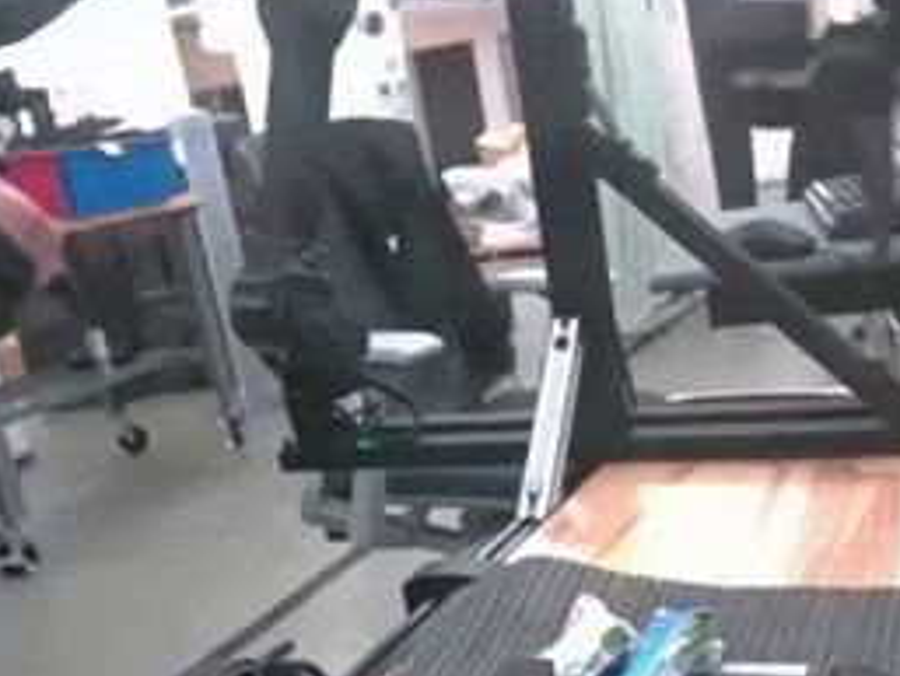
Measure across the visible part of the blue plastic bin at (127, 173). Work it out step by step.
Actual span ≈ 33.0 cm
Edge pixels: (68, 185), (175, 165)
Apparent span = √((175 - 68)² + (185 - 165)²) = 109 px
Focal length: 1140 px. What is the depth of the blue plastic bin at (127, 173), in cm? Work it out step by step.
Depth = focal length · actual span / apparent span = 1140 · 33.0 / 109 = 345.1 cm
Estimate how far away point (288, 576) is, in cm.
292.2
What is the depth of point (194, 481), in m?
3.826
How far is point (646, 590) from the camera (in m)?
0.599
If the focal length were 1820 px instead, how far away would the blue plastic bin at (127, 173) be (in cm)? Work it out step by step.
Depth = focal length · actual span / apparent span = 1820 · 33.0 / 109 = 551.0 cm
